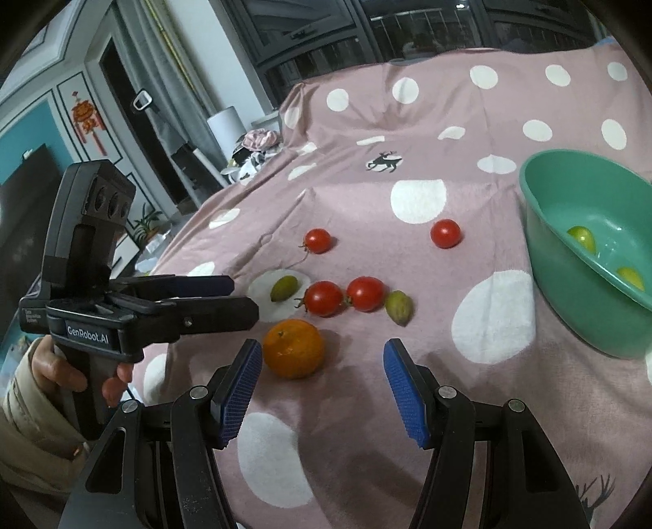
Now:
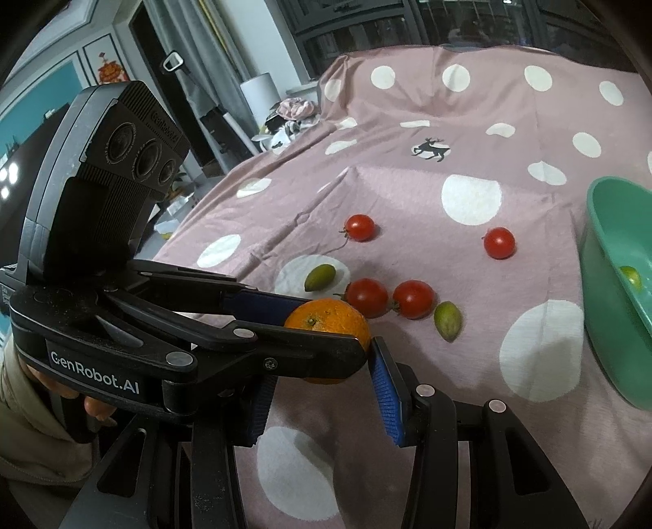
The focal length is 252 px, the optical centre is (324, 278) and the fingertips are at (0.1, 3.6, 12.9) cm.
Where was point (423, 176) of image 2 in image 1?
[373, 187]
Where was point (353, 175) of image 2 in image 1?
[311, 196]
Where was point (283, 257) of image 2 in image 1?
[251, 275]
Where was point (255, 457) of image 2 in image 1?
[236, 450]
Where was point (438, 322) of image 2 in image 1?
[389, 309]
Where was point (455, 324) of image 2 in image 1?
[405, 308]
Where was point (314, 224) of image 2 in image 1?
[277, 243]
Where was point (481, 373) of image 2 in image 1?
[433, 348]
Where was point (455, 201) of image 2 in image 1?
[403, 204]
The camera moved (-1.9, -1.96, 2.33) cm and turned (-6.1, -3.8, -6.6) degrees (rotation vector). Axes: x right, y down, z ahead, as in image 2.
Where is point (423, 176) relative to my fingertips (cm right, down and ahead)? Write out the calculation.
Match in image 1: (373, 187)
Lens distortion: too large to triangulate
Estimated depth ≈ 25.8 cm
Right of the camera ≈ 11.5 cm
Down from the camera ≈ -11.7 cm
Offset = (right, down, depth) - fingertips = (11.5, -11.7, 25.8) - (0.1, 3.6, 12.9) = (11.4, -15.3, 12.9) cm
Would closing now pinch that exact spot? no
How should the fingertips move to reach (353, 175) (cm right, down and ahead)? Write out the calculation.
Match in image 1: (311, 196)
Lens distortion: too large to triangulate
Estimated depth ≈ 30.8 cm
Right of the camera ≈ 3.9 cm
Down from the camera ≈ -13.4 cm
Offset = (right, down, depth) - fingertips = (3.9, -13.4, 30.8) - (0.1, 3.6, 12.9) = (3.8, -17.0, 17.9) cm
Would closing now pinch that exact spot? no
